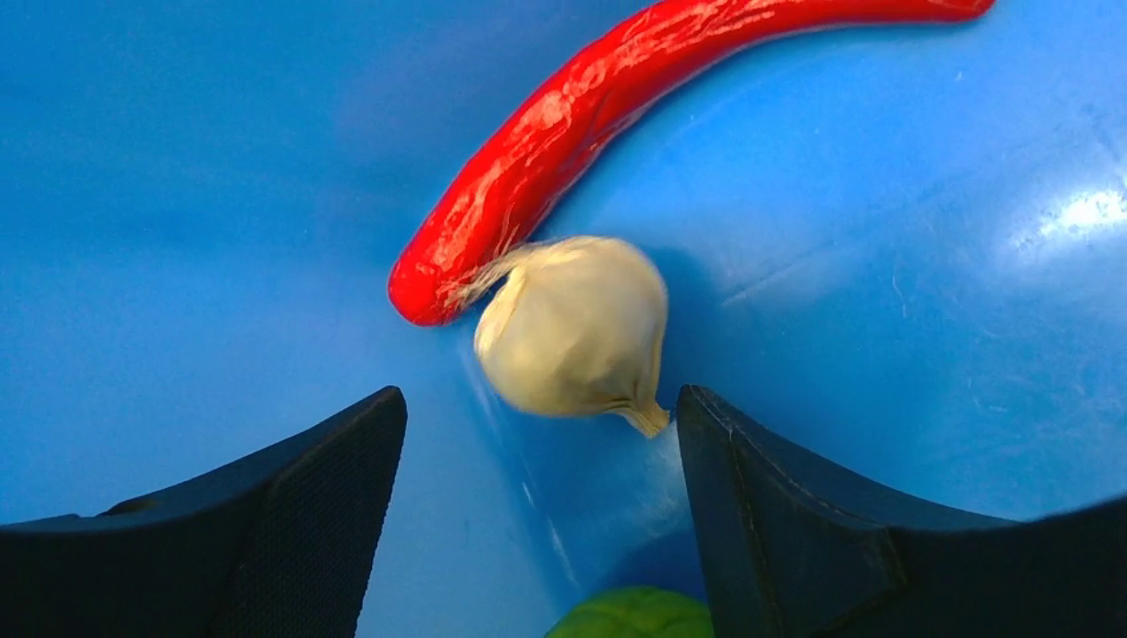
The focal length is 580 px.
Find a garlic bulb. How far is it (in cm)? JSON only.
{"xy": [569, 332], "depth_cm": 12.9}
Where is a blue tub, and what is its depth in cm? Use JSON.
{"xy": [867, 193], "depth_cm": 13.0}
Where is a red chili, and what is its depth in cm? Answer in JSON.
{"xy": [682, 33], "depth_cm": 13.0}
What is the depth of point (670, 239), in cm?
15.3
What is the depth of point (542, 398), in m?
0.135
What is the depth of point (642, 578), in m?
0.167
